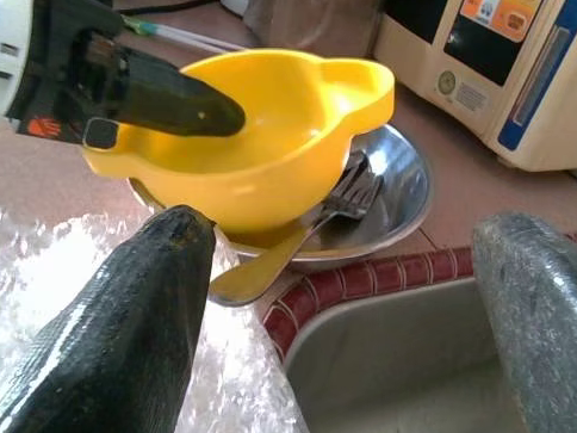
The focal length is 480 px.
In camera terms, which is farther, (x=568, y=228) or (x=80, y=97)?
(x=568, y=228)

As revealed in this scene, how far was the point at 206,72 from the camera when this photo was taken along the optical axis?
0.840 ft

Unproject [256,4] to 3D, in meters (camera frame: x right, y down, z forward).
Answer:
(-0.031, -0.214, 0.472)

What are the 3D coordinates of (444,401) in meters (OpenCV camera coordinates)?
(0.122, 0.144, 0.363)

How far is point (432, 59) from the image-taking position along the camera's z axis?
39.9 cm

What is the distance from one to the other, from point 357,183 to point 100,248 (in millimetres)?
143

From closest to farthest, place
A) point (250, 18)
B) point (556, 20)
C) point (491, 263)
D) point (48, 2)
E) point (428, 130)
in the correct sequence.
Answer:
1. point (491, 263)
2. point (48, 2)
3. point (556, 20)
4. point (428, 130)
5. point (250, 18)

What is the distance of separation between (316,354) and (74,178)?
0.164 metres

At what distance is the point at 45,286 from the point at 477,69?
328 millimetres

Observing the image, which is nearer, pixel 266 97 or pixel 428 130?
pixel 266 97

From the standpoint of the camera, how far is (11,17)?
167 millimetres

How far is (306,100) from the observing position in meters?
0.254

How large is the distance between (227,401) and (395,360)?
190 millimetres

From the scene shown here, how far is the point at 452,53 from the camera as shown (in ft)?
1.237

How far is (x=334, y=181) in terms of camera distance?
22.0cm

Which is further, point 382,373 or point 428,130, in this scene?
point 428,130

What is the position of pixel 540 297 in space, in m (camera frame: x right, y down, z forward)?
(0.039, 0.013, 0.071)

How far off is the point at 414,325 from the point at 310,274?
9.2 cm

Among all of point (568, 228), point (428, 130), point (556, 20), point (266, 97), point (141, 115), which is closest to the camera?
point (141, 115)

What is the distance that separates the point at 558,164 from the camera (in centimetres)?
34.8

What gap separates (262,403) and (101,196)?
0.160 meters

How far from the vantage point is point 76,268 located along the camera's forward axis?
174 millimetres

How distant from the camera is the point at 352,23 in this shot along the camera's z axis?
44.1 centimetres
